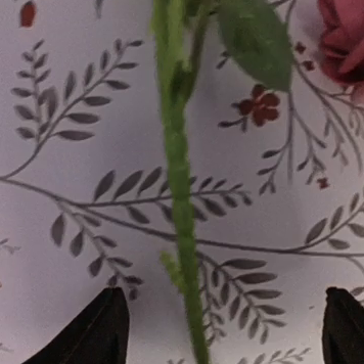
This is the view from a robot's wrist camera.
To be in line with the green stem at pixel (177,199), the fingertips should slide 1.5 centimeters to the left.
The approach depth from the fingertips to the green stem at pixel (177,199) is about 2.3 centimeters.
